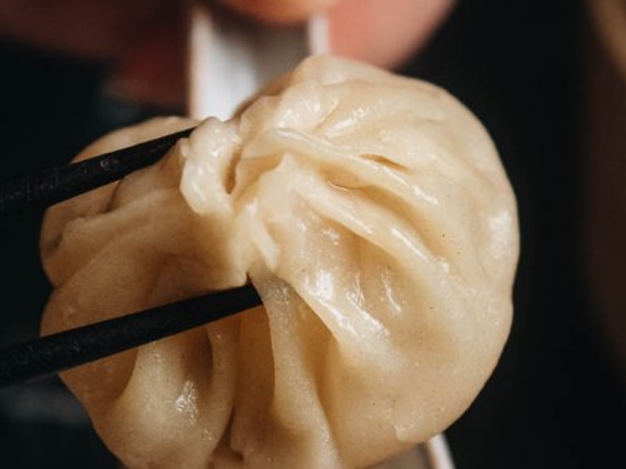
Question: The steamed dumpling dough at (323, 272) less wide than 2 cm?
Answer: No.

Question: How far does the steamed dumpling dough at (323, 272) lie from the point of view of this shot, in cm?
Answer: ~18.2 cm.

